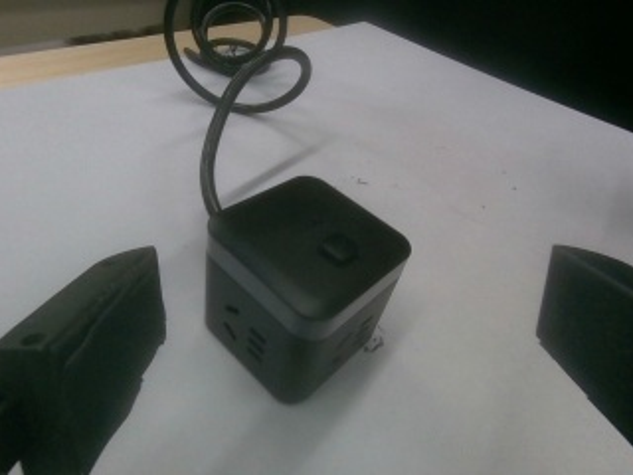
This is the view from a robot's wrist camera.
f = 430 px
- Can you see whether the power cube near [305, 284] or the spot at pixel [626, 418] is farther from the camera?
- The power cube near [305, 284]
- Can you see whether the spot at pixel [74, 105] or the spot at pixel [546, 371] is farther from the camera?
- The spot at pixel [74, 105]
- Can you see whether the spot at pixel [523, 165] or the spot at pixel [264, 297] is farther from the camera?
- The spot at pixel [523, 165]
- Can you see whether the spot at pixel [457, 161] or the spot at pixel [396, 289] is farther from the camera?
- The spot at pixel [457, 161]
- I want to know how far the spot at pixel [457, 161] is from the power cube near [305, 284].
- ~0.246 meters
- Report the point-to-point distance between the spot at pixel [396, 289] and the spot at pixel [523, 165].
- ~0.207 meters
